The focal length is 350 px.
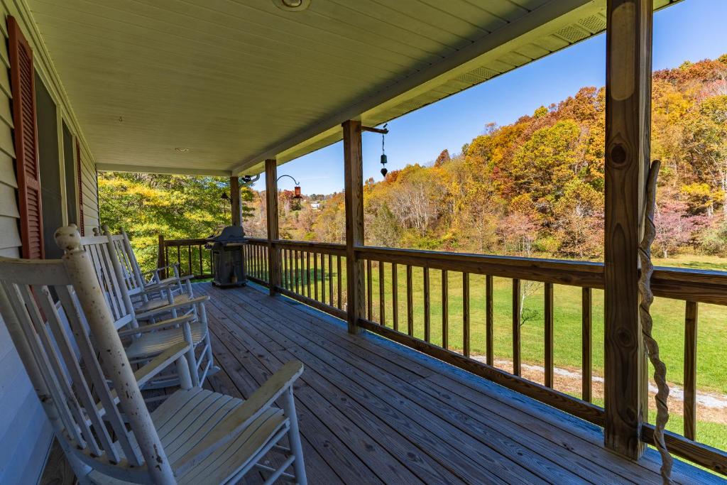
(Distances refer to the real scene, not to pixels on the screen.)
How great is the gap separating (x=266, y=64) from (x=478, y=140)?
36.0 ft

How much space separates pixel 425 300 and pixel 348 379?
0.94 m

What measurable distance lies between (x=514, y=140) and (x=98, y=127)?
426 inches

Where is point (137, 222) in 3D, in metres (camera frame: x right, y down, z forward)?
(-7.77, -0.68, 12.01)

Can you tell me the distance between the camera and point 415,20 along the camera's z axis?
2.16 m

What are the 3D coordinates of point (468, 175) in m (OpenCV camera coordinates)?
(3.52, -2.25, 11.67)

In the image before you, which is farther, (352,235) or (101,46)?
(352,235)

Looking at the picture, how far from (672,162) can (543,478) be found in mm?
8163

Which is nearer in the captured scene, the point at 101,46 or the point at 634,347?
the point at 634,347

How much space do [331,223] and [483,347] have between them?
7607 mm

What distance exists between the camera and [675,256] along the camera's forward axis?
6.75 metres

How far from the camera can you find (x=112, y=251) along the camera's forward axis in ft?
7.79

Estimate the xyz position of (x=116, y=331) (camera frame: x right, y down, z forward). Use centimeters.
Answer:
(-51, 19, 73)

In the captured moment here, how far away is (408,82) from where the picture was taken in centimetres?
298

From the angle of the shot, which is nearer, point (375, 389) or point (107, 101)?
point (375, 389)

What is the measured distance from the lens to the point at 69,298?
71cm

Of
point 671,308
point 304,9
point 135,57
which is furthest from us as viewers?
point 671,308

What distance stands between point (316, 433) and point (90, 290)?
1561 mm

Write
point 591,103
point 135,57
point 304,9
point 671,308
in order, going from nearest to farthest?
1. point 304,9
2. point 135,57
3. point 671,308
4. point 591,103

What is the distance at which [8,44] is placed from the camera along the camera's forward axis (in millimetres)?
1645

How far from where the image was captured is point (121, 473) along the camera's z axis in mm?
821

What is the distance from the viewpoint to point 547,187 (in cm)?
971

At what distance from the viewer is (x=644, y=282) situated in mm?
1455
